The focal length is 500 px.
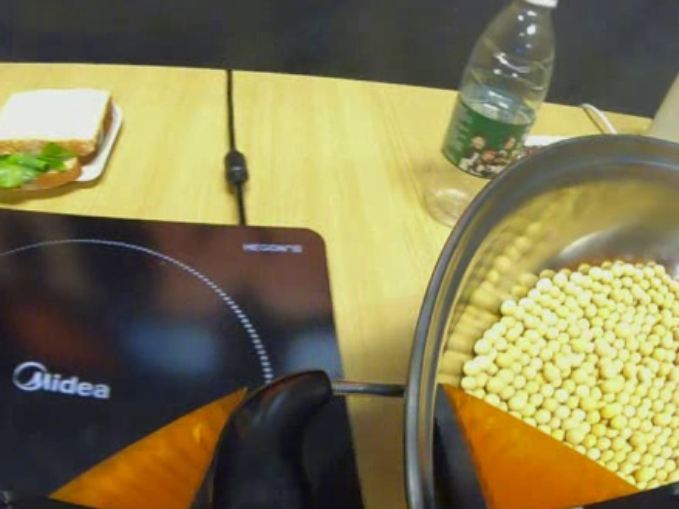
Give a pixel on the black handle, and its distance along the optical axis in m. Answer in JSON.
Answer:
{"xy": [272, 477], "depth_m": 0.107}

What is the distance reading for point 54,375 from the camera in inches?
8.24

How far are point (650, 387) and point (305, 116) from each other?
0.447 metres

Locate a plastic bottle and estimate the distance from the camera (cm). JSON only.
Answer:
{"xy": [504, 75], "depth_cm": 31.6}

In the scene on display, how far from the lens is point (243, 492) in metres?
0.099

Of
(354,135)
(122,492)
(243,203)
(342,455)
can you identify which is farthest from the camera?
(354,135)

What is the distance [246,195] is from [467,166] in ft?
0.608

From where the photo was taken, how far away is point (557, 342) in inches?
7.59

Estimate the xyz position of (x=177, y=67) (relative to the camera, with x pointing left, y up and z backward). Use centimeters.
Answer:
(20.7, 26.1, -55.5)

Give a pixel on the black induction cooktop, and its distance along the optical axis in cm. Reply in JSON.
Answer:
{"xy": [73, 338], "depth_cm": 22.7}

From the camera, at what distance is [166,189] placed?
15.56 inches

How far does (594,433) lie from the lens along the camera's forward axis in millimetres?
165

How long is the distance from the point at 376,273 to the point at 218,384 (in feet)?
0.587

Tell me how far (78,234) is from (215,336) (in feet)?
0.387

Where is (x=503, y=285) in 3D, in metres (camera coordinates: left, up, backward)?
(-0.069, -0.017, -0.203)

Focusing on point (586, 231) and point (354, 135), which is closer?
point (586, 231)

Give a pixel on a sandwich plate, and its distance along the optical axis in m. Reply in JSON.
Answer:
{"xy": [39, 138], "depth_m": 0.338}

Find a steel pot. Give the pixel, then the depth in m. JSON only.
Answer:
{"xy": [675, 223], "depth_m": 0.219}

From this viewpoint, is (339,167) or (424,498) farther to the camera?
(339,167)

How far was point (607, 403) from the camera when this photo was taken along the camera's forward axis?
173 millimetres

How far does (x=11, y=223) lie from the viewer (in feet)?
0.883

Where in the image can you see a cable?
(234, 157)

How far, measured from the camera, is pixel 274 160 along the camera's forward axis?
45.2 cm
